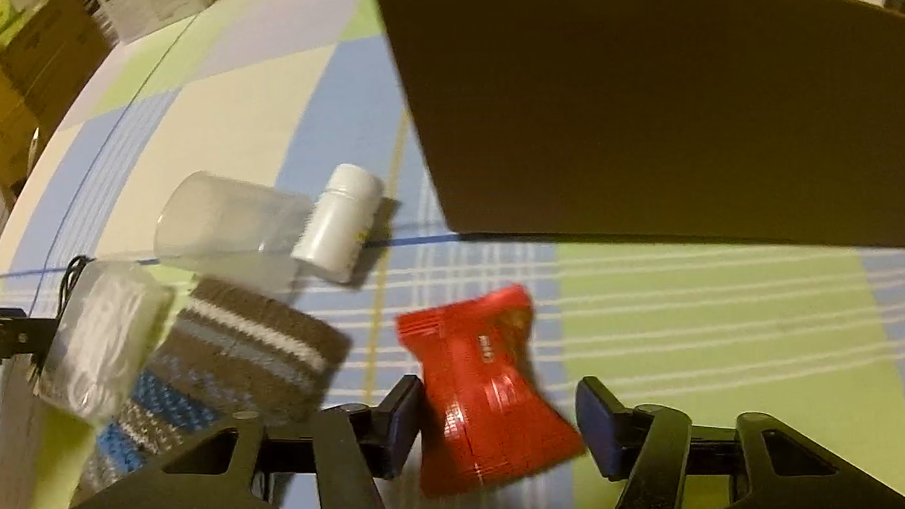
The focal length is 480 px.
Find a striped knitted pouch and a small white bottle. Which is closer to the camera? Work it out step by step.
Striped knitted pouch: at (243, 360), depth: about 17.2 cm
Small white bottle: at (337, 228), depth: about 19.3 cm
Depths: 17.2 < 19.3
Answer: striped knitted pouch
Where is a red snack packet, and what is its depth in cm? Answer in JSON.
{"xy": [488, 392], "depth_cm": 14.1}
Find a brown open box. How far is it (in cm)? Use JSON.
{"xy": [694, 102], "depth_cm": 13.1}
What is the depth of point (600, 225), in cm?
19.3
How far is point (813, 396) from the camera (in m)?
0.156
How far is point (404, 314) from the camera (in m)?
0.182
